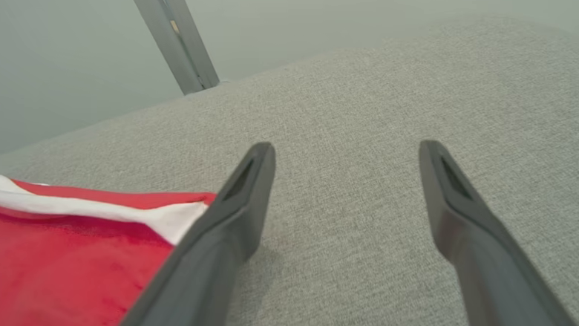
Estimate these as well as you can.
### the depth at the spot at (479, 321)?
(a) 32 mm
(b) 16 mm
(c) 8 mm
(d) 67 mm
(d) 67 mm

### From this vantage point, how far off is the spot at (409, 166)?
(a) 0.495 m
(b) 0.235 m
(b) 0.235 m

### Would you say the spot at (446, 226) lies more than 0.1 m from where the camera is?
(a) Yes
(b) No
(b) No

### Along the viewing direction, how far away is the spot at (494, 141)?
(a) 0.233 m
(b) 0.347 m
(a) 0.233 m

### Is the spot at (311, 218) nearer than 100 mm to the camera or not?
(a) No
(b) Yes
(a) No

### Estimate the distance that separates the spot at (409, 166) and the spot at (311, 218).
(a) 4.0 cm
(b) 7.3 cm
(b) 7.3 cm

